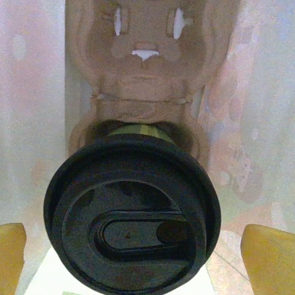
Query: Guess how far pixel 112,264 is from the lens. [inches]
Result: 3.8 inches.
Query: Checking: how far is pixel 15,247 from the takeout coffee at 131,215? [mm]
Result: 43 millimeters.
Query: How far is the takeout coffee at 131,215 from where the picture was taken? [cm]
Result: 9.0 centimeters.
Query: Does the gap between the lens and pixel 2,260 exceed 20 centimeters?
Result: Nope.
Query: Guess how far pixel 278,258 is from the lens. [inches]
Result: 2.9 inches.
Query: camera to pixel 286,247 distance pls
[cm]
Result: 7.4 centimeters.
